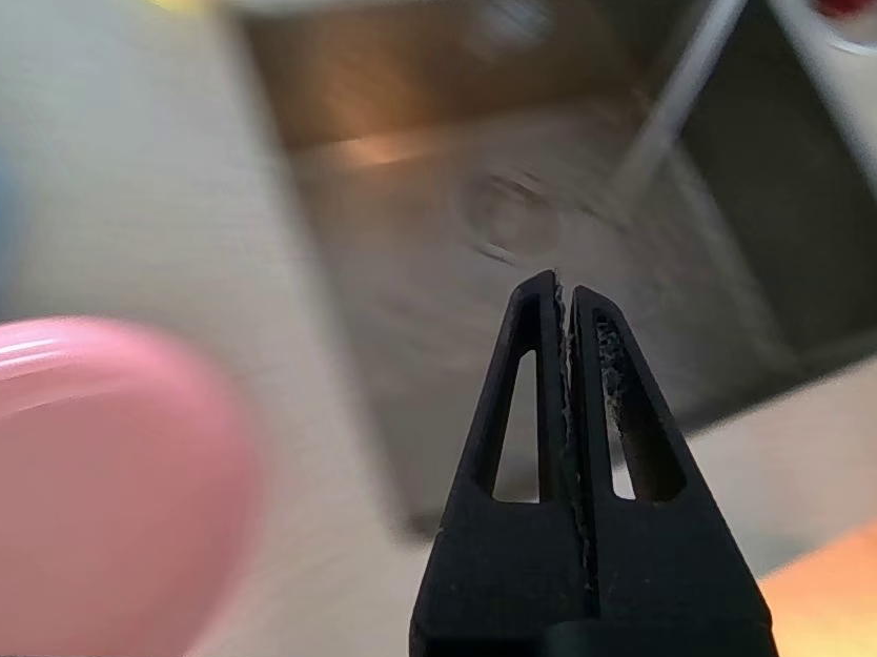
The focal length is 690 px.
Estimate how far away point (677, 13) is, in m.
0.690
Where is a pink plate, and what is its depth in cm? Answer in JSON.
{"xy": [39, 474], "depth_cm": 36.6}
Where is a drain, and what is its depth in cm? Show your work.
Position in the image: (511, 217)
Endpoints: (491, 174), (528, 257)
Apparent size = sqrt((528 - 491)**2 + (257 - 174)**2) = 91 px
Real size ~ 10.3 cm
Distance = focal length * real size / apparent size = 690 * 10.3 / 91 = 78.1 cm
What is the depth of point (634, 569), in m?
0.076
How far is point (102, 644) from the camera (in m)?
0.344
